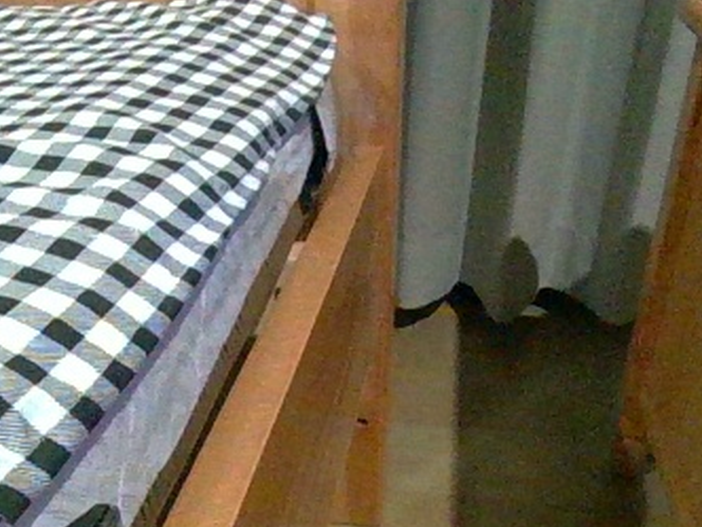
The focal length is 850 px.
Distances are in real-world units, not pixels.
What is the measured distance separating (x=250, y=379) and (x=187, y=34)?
0.27 m

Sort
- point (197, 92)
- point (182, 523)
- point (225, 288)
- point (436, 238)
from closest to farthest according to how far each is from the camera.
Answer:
point (182, 523), point (225, 288), point (197, 92), point (436, 238)

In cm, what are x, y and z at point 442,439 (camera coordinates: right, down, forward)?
(10.5, 20.0, 94.4)

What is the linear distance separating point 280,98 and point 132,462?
25.8cm

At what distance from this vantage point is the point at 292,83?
1.589 feet

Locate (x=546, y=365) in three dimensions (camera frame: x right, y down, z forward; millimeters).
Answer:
(260, 135, 1106)

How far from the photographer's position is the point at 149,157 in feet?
1.14

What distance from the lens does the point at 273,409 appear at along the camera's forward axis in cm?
31.0

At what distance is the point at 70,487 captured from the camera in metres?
0.22

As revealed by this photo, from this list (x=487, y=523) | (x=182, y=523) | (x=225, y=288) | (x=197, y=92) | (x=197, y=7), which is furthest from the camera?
(x=487, y=523)

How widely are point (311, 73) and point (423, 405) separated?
0.59 meters

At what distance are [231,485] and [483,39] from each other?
831mm

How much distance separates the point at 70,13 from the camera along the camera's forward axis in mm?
588

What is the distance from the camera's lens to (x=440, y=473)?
890 mm

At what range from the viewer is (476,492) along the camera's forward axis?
2.826ft

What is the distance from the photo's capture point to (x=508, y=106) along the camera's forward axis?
106.9cm

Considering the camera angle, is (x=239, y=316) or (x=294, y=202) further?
(x=294, y=202)

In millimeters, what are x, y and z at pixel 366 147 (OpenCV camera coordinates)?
(12, -80, 609)

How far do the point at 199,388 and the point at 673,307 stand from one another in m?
0.53

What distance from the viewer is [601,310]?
119.7 centimetres

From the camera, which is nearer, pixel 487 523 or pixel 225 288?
pixel 225 288

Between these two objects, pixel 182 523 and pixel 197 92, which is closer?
pixel 182 523

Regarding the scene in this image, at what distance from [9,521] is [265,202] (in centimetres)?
22.8
